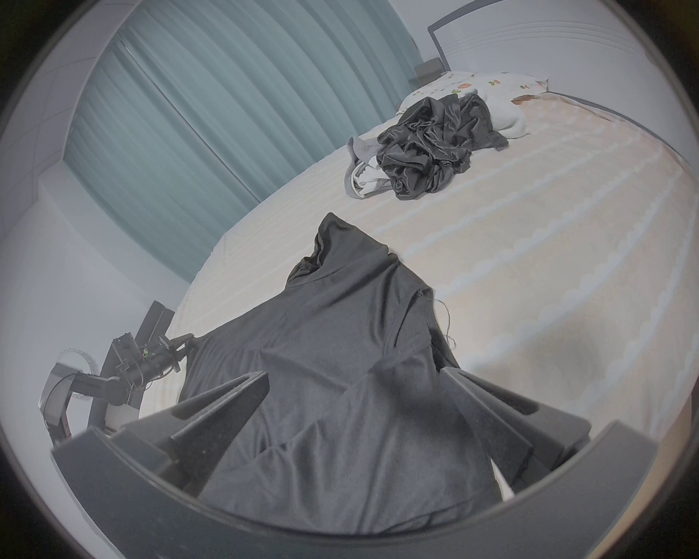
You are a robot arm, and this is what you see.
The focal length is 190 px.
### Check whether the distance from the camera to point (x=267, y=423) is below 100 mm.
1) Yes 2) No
2)

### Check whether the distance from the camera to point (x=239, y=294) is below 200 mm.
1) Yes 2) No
2)

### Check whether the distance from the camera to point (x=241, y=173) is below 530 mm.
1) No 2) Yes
1)

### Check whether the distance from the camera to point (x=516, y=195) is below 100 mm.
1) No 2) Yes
1)

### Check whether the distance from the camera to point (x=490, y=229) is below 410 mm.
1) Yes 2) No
1)

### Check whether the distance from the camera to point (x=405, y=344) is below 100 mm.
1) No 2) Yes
1)

